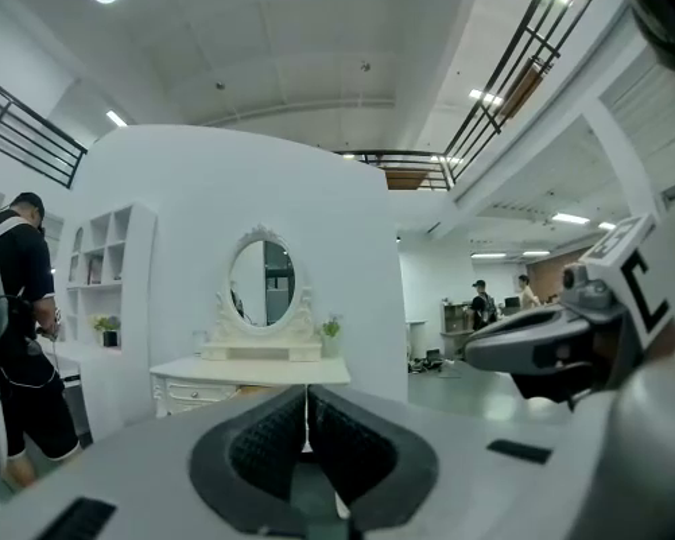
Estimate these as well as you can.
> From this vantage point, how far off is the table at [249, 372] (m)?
0.802 m
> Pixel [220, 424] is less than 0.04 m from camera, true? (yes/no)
no
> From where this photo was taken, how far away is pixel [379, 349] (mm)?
1188 mm
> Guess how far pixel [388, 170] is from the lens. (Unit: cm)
333.2 cm
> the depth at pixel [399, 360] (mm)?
1189 mm
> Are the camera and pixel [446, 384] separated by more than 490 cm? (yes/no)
no
